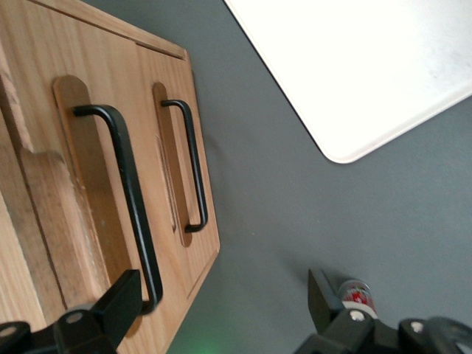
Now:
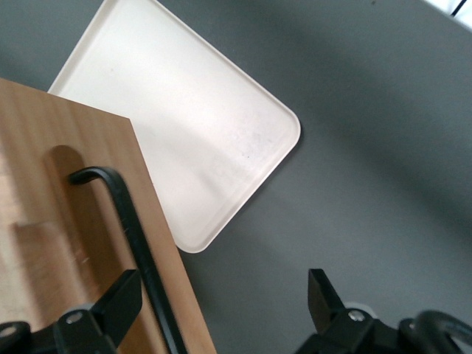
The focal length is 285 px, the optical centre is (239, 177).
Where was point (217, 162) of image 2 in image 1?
[397, 74]
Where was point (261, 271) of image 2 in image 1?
[397, 196]
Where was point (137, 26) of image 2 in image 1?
out of view
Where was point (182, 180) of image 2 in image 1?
[349, 84]
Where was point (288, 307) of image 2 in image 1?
[410, 233]
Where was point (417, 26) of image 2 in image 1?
out of view
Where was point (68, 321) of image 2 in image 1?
on the gripper
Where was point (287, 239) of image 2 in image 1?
[439, 171]
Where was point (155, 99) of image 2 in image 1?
out of view
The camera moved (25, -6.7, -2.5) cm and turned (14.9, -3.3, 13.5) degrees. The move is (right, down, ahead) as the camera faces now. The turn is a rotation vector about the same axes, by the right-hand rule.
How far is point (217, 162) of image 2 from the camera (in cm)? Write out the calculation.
Same point in image 1: (397, 74)
Lens distortion: small
Corrected for the turn = (397, 74) rotated by (-14.9, 3.3, -13.5) degrees = (387, 116)
Shift in x = 387 - 217 = 170 px
Pixels from centre = 387 - 239 = 148 px
Depth = (focal length * move right - pixels from centre * move ahead) / shift = (285 * 25 - 148 * (-2.5)) / 170 = (7125 - (-370)) / 170 = 7495 / 170 = 44.1 cm
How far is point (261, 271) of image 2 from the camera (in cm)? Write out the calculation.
Same point in image 1: (397, 196)
Lens distortion: small
Corrected for the turn = (397, 196) rotated by (-14.9, 3.3, -13.5) degrees = (434, 232)
Shift in x = 434 - 261 = 173 px
Pixels from centre = 434 - 239 = 195 px
Depth = (focal length * move right - pixels from centre * move ahead) / shift = (285 * 25 - 195 * (-2.5)) / 173 = (7125 - (-487.5)) / 173 = 7612.5 / 173 = 44.0 cm
